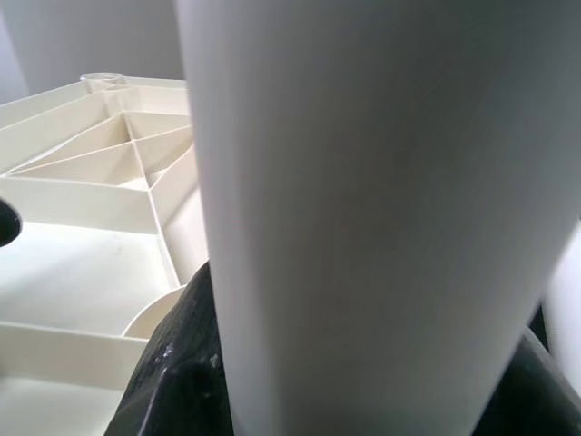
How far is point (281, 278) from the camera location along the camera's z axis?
51mm

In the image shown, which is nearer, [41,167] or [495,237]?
[495,237]

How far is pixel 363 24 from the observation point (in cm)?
3.7

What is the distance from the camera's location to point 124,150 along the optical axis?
0.31m

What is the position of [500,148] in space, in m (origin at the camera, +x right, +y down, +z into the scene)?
(0.024, -0.007, 0.042)

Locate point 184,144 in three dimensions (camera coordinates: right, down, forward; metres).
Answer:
(-0.098, -0.062, 0.344)

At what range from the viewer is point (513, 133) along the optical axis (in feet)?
0.14

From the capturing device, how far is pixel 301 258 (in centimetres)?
4.9

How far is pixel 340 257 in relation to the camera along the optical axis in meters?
0.05

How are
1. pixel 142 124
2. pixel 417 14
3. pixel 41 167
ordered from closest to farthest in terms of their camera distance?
pixel 417 14 < pixel 41 167 < pixel 142 124

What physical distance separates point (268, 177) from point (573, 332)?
15.5 cm

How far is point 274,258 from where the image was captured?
0.05m

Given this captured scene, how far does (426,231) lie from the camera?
0.05 meters

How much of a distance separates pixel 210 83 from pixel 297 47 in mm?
12

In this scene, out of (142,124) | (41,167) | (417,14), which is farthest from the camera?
(142,124)

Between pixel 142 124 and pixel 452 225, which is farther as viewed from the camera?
pixel 142 124

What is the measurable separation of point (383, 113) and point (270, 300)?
0.097ft

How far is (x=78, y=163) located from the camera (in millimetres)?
264

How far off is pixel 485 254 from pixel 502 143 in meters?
0.01

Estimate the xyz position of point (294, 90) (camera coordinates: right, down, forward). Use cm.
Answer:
(0.1, -1.4, 4.1)

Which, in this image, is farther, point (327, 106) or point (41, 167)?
point (41, 167)
